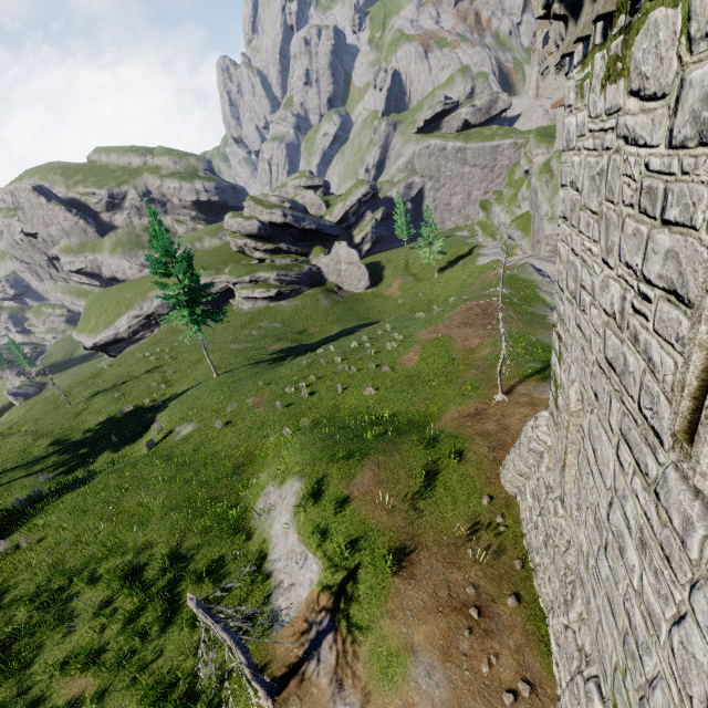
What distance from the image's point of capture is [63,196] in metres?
67.8

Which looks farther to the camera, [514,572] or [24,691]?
[24,691]

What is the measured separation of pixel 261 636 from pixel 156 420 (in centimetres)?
2286

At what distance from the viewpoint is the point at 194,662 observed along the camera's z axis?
11.1 metres

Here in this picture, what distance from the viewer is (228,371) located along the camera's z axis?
34406mm

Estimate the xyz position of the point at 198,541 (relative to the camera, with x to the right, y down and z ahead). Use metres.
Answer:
(-6.61, 7.98, 15.06)

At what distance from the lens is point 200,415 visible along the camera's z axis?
85.1ft

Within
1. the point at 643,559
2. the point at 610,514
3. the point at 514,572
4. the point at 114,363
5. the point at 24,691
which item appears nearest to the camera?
the point at 643,559

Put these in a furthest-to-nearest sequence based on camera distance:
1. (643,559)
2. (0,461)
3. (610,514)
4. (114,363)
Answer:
(114,363) → (0,461) → (610,514) → (643,559)

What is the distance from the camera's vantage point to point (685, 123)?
9.67ft

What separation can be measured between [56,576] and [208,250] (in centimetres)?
5917

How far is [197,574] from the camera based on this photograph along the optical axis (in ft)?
45.0

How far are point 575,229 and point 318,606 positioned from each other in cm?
1195

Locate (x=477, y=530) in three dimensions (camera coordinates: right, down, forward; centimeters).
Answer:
(396, 566, 1135)

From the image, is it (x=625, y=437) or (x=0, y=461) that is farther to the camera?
(x=0, y=461)

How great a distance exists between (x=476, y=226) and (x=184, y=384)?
54782mm

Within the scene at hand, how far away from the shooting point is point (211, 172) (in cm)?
7662

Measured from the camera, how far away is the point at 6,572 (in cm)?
1571

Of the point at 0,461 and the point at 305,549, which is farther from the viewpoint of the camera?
the point at 0,461

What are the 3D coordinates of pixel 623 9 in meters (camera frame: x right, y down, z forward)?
(3.06, -3.91, 4.02)

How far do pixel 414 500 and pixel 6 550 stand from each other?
1923 cm

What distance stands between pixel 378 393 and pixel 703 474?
19.6m

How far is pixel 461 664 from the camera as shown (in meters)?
8.55
